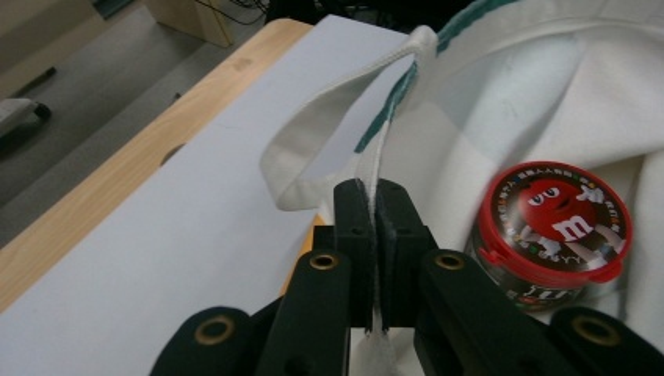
Can you tell how far the point at (575, 279) is from the camera, in millimeters?
~151 millimeters

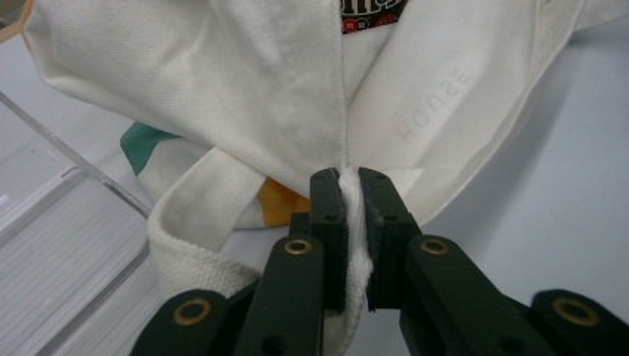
Can you tell how far the point at (487, 126) is from the camera, in millimeters?
~156 millimeters

